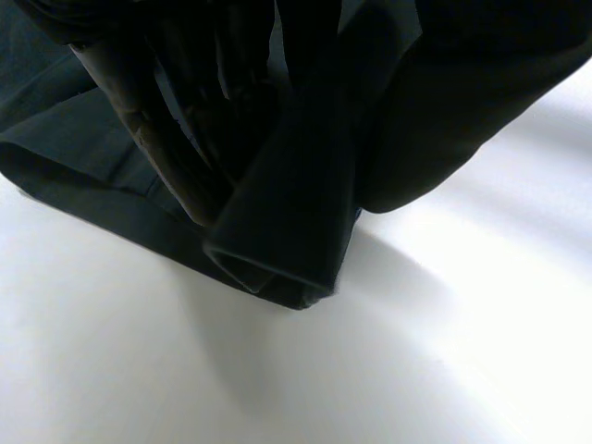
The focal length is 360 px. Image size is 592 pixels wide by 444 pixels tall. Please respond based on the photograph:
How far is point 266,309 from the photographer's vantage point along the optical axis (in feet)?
0.81
